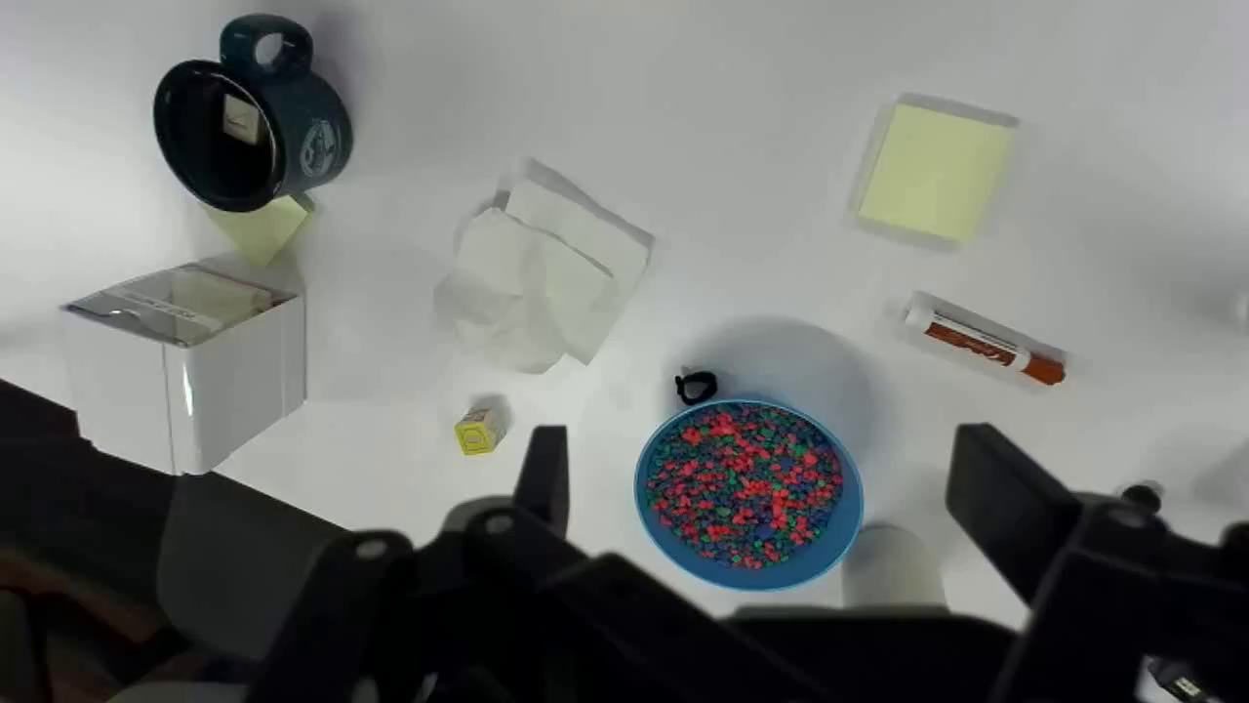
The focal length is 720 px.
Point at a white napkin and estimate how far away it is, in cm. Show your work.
Pixel: (543, 276)
Endpoints: (460, 227), (615, 325)
Size in the image = √((615 - 460)² + (325 - 227)²) = 183 px
True size ≈ 15.1 cm
Depth = focal length · true size / size in the image = 720 · 15.1 / 183 = 59.4 cm
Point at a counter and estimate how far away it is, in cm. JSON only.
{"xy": [721, 116], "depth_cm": 51.2}
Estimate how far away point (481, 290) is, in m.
0.61
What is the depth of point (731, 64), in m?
0.50
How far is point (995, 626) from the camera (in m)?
0.10
